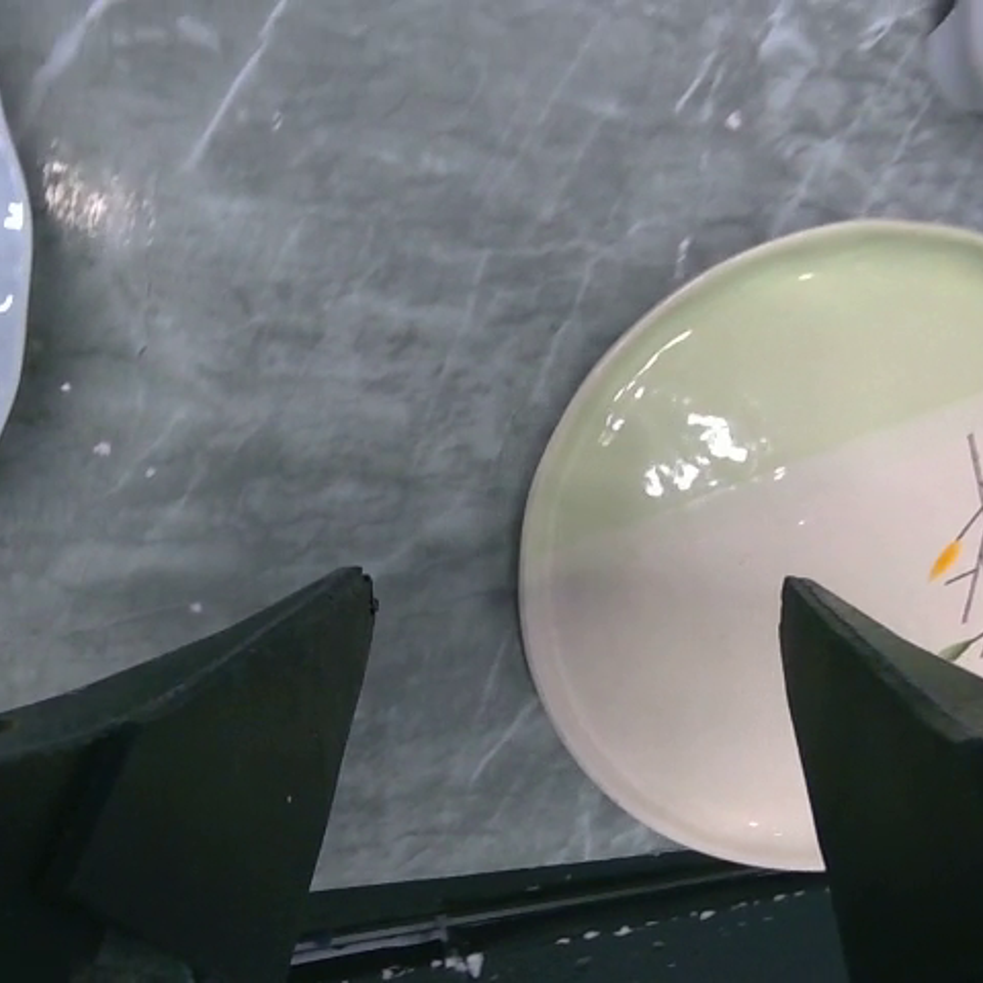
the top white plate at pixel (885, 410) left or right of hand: right
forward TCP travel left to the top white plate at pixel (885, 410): 9 cm
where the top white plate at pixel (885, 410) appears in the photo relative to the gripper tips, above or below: above
